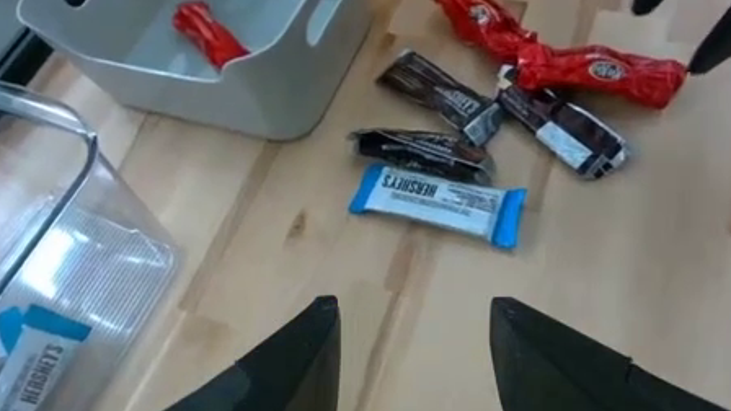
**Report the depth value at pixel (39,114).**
That's 25.4cm.

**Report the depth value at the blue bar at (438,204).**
That's 28.4cm.

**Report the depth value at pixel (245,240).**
That's 31.1cm.

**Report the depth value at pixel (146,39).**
That's 41.4cm.

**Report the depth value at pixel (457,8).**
That's 33.7cm.

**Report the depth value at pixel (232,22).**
That's 40.3cm.

